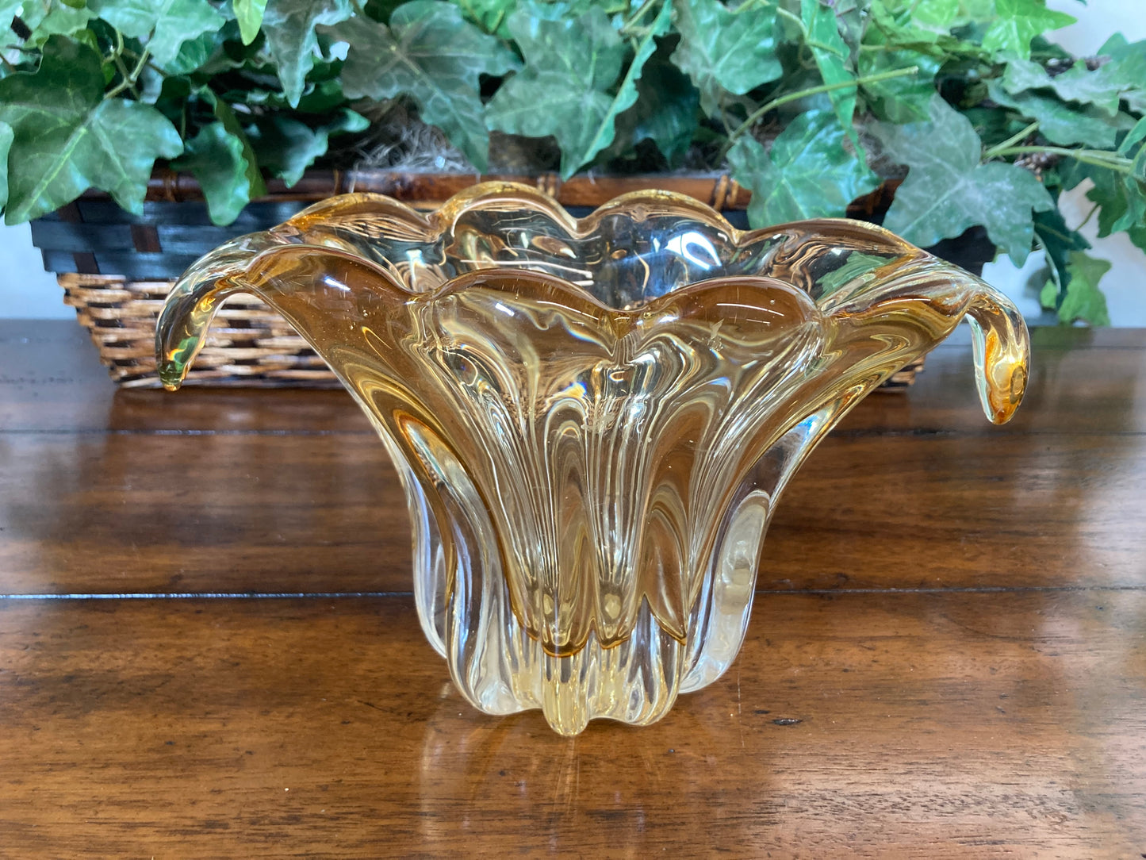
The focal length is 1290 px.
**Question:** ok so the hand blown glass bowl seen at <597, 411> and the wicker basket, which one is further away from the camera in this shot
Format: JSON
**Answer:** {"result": "wicker basket"}

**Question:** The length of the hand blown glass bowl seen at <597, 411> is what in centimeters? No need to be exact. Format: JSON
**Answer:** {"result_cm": 23}

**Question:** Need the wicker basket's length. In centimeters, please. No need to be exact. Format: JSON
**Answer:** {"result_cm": 39}

